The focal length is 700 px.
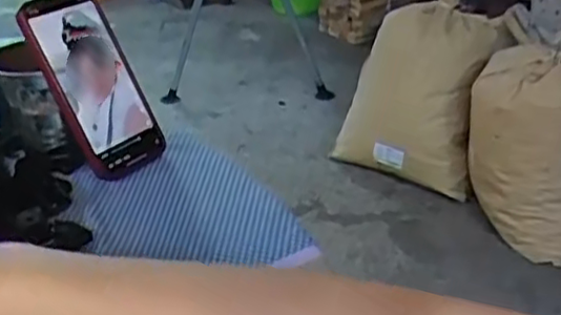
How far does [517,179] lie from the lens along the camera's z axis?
178.3cm

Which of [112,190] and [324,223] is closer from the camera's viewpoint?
[112,190]

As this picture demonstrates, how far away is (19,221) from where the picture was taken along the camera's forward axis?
0.508 meters

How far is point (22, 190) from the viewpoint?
0.536 m

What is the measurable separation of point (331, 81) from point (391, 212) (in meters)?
1.018

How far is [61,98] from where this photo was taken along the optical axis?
58.9 centimetres

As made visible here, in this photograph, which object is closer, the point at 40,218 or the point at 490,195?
the point at 40,218

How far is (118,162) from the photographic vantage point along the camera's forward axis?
602 millimetres

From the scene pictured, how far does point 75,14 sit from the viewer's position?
601mm

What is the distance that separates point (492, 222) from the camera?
73.72 inches

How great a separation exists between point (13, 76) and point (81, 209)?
140 mm

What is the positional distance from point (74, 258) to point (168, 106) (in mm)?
2584

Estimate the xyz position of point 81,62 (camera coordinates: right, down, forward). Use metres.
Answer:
(-0.171, -0.082, 0.602)

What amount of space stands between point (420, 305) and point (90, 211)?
32.4 cm

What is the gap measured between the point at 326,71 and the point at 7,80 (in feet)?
7.835

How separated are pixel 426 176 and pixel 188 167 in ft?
5.100

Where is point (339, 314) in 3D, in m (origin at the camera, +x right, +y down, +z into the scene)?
(0.026, 0.069, 0.306)

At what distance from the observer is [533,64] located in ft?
5.745

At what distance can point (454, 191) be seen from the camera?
2.091m

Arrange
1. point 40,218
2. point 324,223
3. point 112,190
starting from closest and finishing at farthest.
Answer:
point 40,218 → point 112,190 → point 324,223

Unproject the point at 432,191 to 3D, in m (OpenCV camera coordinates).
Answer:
(0.455, 0.102, 2.099)

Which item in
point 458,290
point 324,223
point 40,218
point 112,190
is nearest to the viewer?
point 40,218

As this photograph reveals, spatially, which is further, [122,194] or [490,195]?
[490,195]
